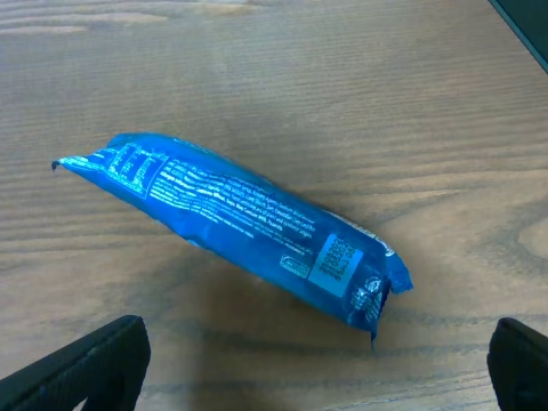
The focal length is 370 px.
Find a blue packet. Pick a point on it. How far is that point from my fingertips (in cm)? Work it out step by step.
Where the fingertips would meet: pixel (312, 337), depth ≈ 9.5 cm
Blue packet: pixel (219, 206), depth ≈ 17.6 cm
Ahead = object depth - fingertip depth = 17.6 - 9.5 = 8.1 cm
Right of the fingertips ≈ -4.5 cm
Down from the fingertips ≈ -3.4 cm
Distance = √(ahead² + right² + down²) = √(8.1² + (-4.5)² + (-3.4)²) = 9.9 cm
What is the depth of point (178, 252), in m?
0.205
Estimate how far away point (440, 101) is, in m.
0.249
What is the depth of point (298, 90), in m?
0.252
